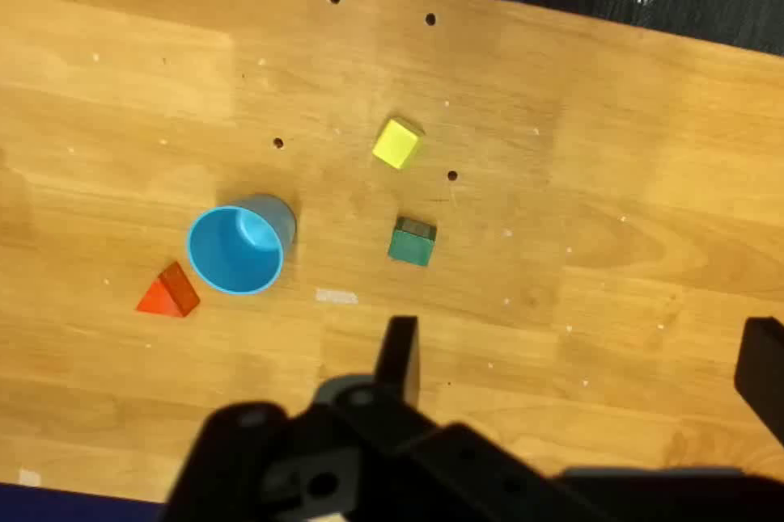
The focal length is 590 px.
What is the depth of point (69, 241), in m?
0.573
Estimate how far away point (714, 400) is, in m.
0.633
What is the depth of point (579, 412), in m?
0.639
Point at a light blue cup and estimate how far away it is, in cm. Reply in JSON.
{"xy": [237, 246], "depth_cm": 53.2}
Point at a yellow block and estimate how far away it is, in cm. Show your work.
Position in the image: (397, 145)
Edge pixels: (386, 163), (407, 124)
Size in pixels = √((407 − 386)² + (163 − 124)²) = 44 px
True size ≈ 3.8 cm
Distance from the camera = focal length × true size ÷ size in pixels = 590 × 3.8 ÷ 44 = 51.0 cm
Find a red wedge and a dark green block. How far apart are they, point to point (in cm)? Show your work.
Red wedge: pixel (168, 292), depth ≈ 55.5 cm
Dark green block: pixel (412, 242), depth ≈ 52.2 cm
Difference across the image ≈ 23.5 cm
Depth difference = 55.5 − 52.2 = 3.3 cm
Straight-line distance = √(difference across the image² + depth difference²) = √(23.5² + 3.3²) = 23.7 cm
